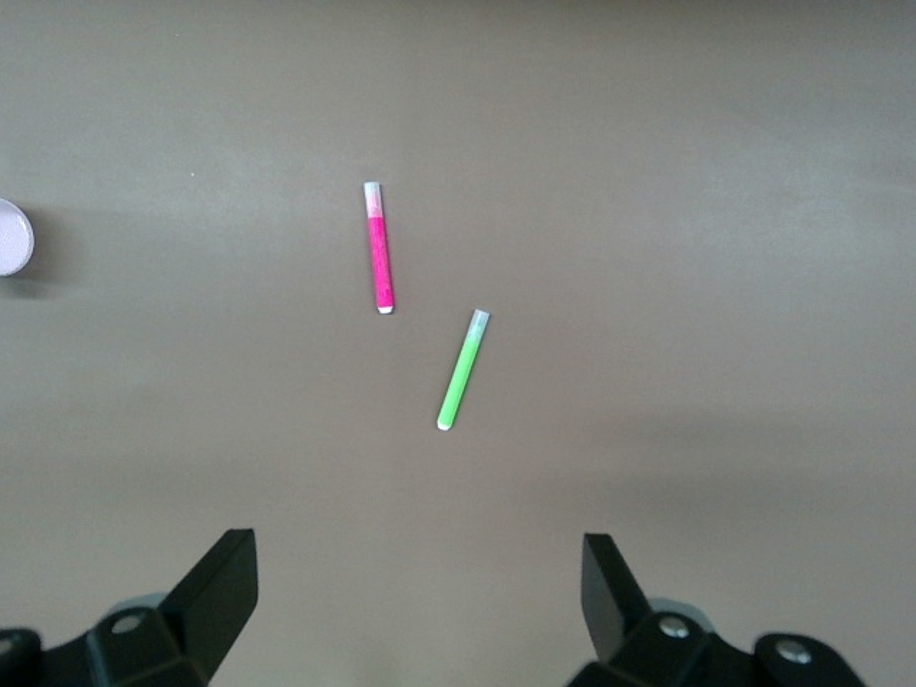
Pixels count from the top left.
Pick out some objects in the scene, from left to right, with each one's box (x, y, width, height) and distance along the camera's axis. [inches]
- white round cap: [0, 199, 34, 77]; 21.7 in
- pink marker: [364, 182, 30, 131]; 22.1 in
- green marker: [438, 309, 51, 122]; 22.9 in

